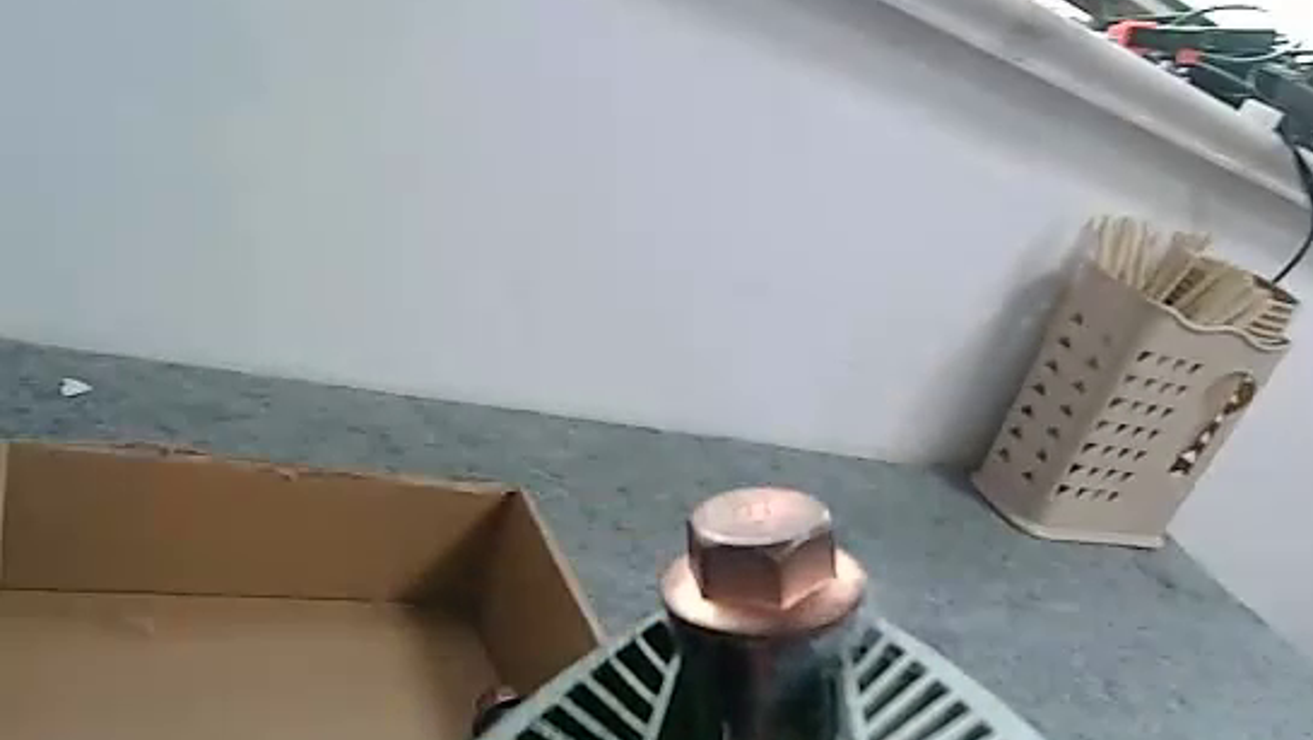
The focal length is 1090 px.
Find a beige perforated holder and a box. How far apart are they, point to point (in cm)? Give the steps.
Beige perforated holder: at (1133, 396), depth ≈ 63.5 cm
Box: at (254, 649), depth ≈ 33.2 cm
Gap in the image plane ≈ 38.0 cm
Depth gap = 63.5 − 33.2 = 30.3 cm
Distance = √(gap in the image plane² + depth gap²) = √(38.0² + 30.3²) = 48.6 cm
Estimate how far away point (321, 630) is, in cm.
35.1
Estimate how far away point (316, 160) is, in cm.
42.7
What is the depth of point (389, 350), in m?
0.484
